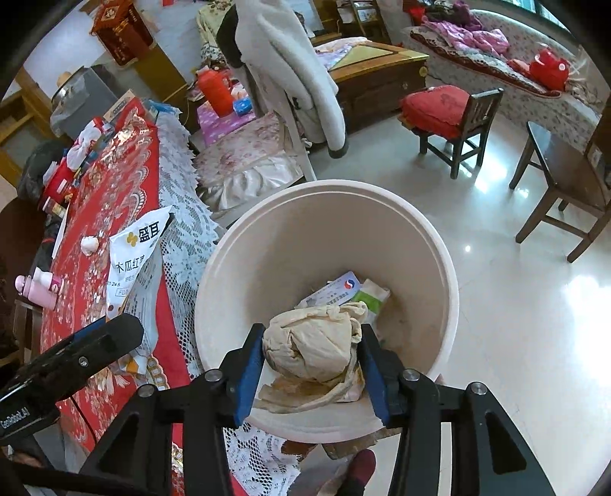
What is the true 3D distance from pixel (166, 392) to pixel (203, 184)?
Roughly 80.6 centimeters.

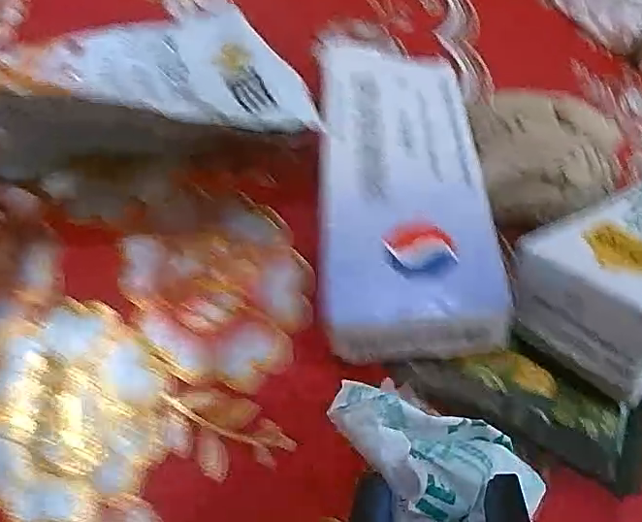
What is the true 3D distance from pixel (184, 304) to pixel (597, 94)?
Roughly 21.8 centimeters.

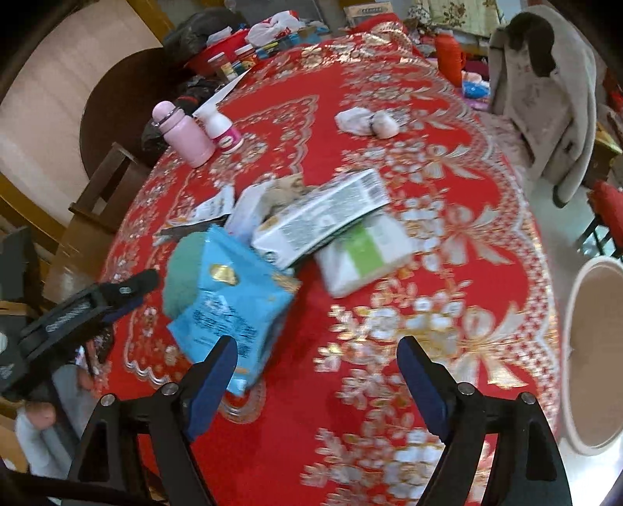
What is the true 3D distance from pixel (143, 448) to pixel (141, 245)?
Roughly 36.5 centimeters.

